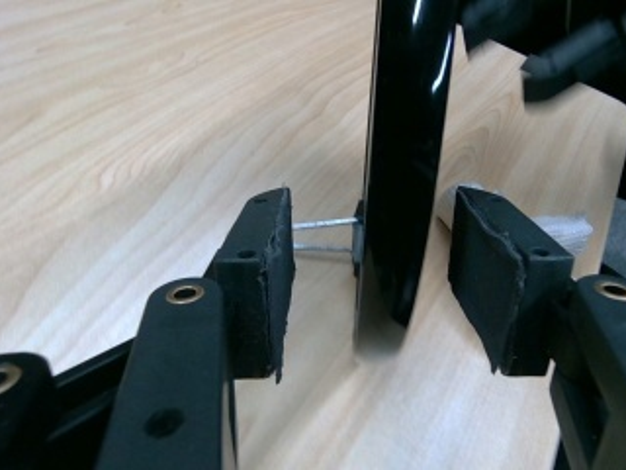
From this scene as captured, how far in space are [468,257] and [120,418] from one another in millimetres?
74

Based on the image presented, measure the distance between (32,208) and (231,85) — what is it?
0.167 m

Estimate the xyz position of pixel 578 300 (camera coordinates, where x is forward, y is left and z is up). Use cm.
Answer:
(6.9, -4.5, -1.1)

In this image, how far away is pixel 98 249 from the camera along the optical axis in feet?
0.738

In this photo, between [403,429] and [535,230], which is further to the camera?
[403,429]

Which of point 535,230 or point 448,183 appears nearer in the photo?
point 535,230

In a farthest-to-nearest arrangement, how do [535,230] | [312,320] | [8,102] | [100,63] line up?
[100,63] > [8,102] > [312,320] > [535,230]

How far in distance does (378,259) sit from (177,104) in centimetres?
26.2

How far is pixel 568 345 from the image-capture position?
7.0cm

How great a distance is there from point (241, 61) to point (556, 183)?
10.85 inches

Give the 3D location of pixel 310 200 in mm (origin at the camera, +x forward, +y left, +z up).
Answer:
(269, 1, 22)

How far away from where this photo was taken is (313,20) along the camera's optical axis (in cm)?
43.0

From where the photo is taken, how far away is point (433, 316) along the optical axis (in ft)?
0.748

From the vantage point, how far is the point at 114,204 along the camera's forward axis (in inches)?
9.62

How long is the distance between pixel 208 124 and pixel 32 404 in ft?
0.870

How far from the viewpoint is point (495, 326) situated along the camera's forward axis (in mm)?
83

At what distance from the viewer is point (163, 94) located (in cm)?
31.4

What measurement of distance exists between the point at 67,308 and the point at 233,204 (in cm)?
10.0

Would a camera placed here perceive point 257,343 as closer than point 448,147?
Yes

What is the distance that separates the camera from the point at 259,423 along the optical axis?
7.17 inches

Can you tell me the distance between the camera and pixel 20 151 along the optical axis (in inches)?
10.19

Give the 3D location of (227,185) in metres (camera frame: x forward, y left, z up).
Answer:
(0.267, 0.052, 0.031)

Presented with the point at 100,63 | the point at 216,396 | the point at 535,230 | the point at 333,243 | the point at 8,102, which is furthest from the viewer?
the point at 100,63
